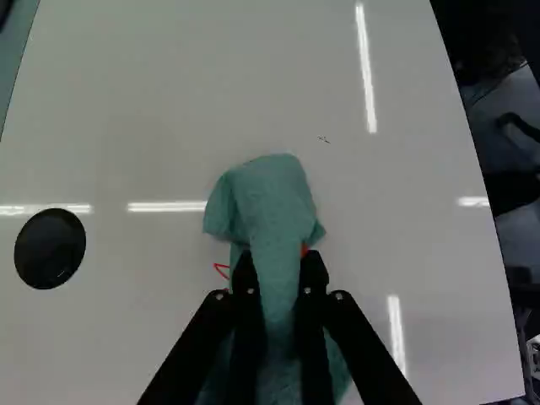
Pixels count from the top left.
Q: Need depth of the towel @ (272, 202) from the camera.
A: 16.5 centimetres
Q: Please tell me the depth of point (138, 254) as seen from the camera.
A: 20.0 centimetres
Q: What's the depth of point (440, 317) in this frame?
A: 20.2 centimetres
